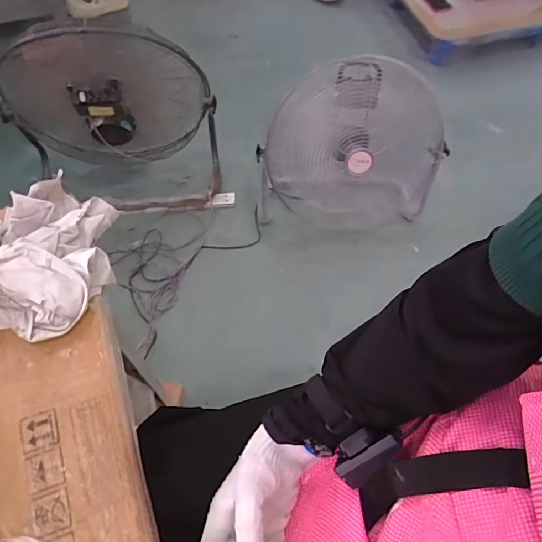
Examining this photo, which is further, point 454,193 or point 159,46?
point 454,193

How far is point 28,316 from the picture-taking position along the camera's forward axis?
43.6 centimetres

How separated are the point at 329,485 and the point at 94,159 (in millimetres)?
1321

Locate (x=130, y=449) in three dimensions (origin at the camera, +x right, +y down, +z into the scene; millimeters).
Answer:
(-131, 166, 412)

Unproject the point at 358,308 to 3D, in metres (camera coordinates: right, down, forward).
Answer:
(0.261, 0.114, 1.325)

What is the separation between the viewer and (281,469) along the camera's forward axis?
437 mm

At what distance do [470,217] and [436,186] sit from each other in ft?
0.51

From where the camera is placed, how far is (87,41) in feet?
3.50

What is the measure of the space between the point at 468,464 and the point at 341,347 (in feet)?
0.48

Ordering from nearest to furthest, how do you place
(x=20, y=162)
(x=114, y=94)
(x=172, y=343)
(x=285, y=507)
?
(x=285, y=507) < (x=114, y=94) < (x=172, y=343) < (x=20, y=162)

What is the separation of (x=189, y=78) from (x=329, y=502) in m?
1.20

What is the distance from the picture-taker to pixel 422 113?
112.6 cm

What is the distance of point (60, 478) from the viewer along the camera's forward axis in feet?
1.30

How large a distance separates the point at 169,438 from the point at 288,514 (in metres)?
0.16

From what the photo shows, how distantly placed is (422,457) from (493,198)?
1.21 metres

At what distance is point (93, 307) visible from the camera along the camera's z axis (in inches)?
18.59

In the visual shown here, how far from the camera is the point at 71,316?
437 mm

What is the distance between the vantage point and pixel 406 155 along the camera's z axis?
1177 mm

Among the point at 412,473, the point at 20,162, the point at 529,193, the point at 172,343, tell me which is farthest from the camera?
the point at 20,162

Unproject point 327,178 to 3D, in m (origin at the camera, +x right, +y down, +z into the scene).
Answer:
(0.180, -0.297, 1.419)

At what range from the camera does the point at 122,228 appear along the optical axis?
56.76 inches

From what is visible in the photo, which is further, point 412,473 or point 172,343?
point 172,343

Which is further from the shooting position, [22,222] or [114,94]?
[114,94]
